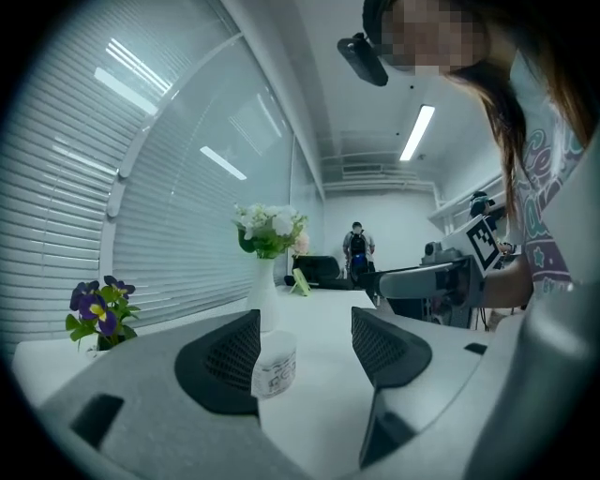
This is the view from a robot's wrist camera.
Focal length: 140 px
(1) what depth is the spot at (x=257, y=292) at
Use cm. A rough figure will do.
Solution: 36
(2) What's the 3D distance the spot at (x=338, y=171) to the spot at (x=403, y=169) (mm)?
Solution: 1500
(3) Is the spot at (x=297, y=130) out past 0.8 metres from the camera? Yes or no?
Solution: yes
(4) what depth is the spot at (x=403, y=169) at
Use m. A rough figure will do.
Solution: 2.60
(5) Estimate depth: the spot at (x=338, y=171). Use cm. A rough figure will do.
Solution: 310
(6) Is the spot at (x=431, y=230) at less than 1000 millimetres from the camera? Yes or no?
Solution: no
